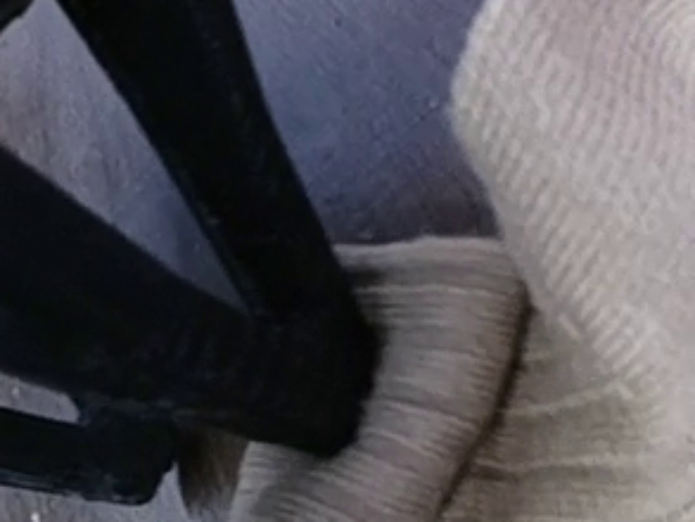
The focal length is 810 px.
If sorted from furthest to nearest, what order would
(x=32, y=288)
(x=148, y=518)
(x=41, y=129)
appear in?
(x=41, y=129) > (x=148, y=518) > (x=32, y=288)

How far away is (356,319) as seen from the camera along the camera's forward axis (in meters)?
0.09

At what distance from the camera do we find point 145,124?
8.5 centimetres

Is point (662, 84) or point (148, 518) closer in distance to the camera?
point (662, 84)

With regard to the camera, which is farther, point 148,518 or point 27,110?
point 27,110

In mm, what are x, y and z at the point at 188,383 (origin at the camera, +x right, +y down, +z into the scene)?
(-14, 11, 68)

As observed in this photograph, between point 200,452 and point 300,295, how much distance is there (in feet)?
0.14

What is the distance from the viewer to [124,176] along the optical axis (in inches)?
5.83

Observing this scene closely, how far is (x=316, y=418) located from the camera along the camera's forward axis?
84 mm

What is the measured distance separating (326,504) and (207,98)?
4.6 centimetres

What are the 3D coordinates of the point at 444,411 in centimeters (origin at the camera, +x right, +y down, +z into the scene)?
(1.1, 1.6, 8.8)

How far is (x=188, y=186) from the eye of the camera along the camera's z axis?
3.40 inches

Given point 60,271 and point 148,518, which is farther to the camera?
point 148,518

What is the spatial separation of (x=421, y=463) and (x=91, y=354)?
0.04m

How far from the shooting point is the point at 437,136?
109 mm

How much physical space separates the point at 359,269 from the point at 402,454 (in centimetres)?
2.4

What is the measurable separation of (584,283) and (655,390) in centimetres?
1.4

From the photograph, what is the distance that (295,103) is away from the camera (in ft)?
0.42

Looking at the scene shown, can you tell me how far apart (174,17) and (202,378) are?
0.120 ft

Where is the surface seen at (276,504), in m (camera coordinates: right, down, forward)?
(-0.008, 0.028, 0.090)

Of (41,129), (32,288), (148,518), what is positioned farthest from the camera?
(41,129)

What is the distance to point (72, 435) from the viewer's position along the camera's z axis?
105 mm

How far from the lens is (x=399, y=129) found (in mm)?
114
